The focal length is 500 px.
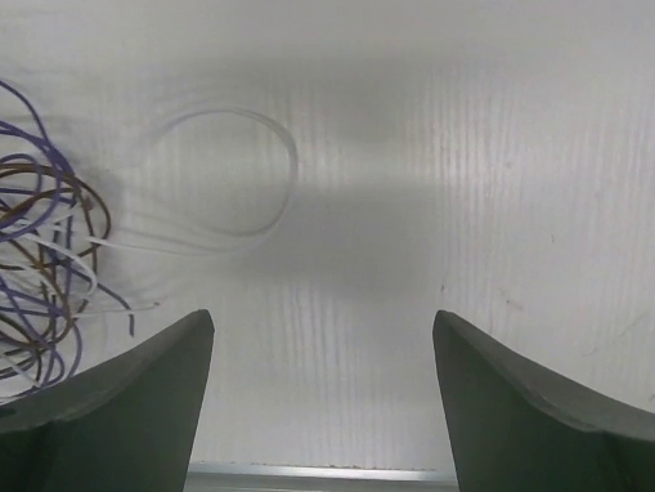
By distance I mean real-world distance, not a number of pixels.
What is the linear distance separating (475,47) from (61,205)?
18.3cm

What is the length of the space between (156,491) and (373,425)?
5.51 inches

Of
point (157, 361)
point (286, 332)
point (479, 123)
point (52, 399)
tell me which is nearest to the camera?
point (52, 399)

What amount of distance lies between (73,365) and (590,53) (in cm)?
25.4

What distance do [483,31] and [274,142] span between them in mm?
90

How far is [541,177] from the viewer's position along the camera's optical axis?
200 millimetres

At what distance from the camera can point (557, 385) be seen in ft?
0.30

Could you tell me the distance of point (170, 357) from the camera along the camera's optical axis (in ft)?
0.37

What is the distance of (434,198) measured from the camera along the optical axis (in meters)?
0.21

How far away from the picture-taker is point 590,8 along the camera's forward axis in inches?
7.42

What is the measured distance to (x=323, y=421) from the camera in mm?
228

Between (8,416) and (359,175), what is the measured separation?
0.16 metres

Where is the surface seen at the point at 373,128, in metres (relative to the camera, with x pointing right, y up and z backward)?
(0.019, 0.047, -0.202)

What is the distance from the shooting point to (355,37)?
0.20m

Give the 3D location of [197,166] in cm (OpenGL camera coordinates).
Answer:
(-5.4, 3.3, -21.1)

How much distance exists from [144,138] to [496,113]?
0.14 metres

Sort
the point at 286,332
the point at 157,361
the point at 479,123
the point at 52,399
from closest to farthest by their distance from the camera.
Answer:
the point at 52,399 < the point at 157,361 < the point at 479,123 < the point at 286,332

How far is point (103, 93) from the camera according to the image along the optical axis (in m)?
0.21

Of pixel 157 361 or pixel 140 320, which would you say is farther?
pixel 140 320

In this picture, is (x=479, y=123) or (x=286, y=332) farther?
(x=286, y=332)

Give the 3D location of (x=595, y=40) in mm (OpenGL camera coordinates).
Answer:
(100, 76, -190)

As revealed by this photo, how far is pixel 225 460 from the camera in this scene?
0.24m

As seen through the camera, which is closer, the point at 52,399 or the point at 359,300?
the point at 52,399
